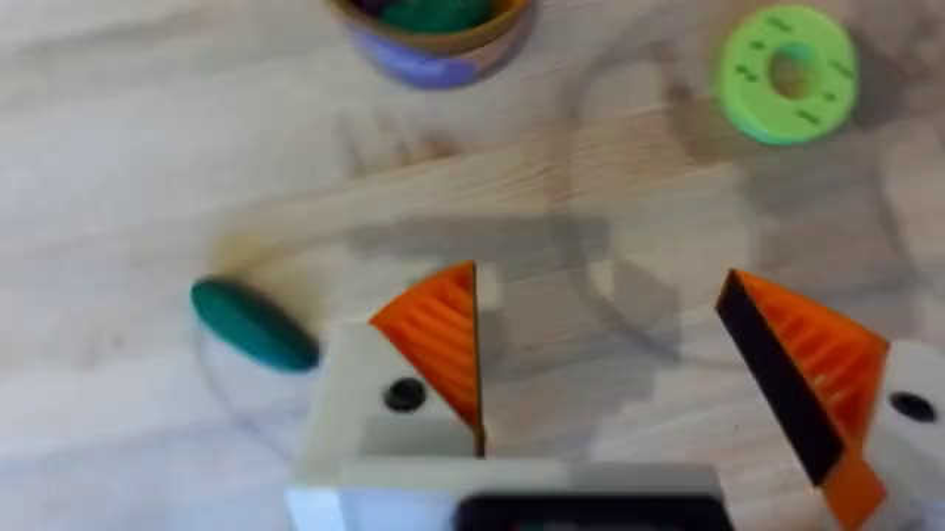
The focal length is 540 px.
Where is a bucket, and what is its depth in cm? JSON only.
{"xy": [445, 59], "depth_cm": 29.4}
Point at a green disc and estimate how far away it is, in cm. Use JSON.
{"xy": [786, 80], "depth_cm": 36.5}
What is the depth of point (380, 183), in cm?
36.0
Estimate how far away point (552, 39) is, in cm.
36.5
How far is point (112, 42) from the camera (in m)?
0.36
